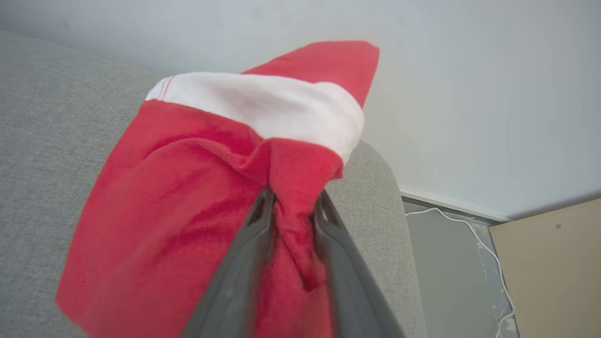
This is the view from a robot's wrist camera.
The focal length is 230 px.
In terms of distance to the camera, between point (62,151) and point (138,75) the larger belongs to point (138,75).
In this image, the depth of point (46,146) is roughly 13 cm.
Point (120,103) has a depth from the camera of 16 cm.
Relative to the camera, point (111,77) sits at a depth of 17 cm.
